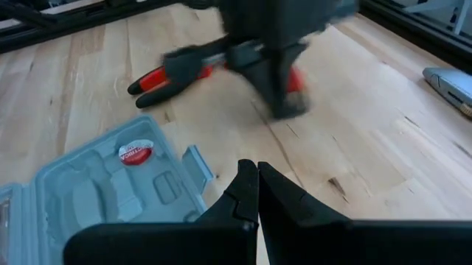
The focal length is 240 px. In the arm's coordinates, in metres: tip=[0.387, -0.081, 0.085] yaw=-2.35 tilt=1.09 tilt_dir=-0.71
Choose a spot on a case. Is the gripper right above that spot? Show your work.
Case: at (87, 191)
Going straight down, the gripper lands at: (265, 241)
Gap right in the picture ≈ -0.158 m
Gap up in the picture ≈ 0.045 m
Picture right, in the arm's axes = (cos(yaw), sin(yaw)) = (cos(-2.35), sin(-2.35)) = (-0.703, -0.711)
Picture up, in the arm's axes = (-sin(yaw), cos(yaw)) = (0.711, -0.703)
Move = gap right × picture right + gap up × picture up = -0.158 × (-0.703, -0.711) + 0.045 × (0.711, -0.703) = (0.143, 0.081) m
New position = tip + move = (0.387, -0.081) + (0.143, 0.081) = (0.530, 0.000) m
Length of the move = √(0.143² + 0.081²) = 0.164 m
Lined up (within 0.02 m)? 0.164 ≥ 0.02, so no
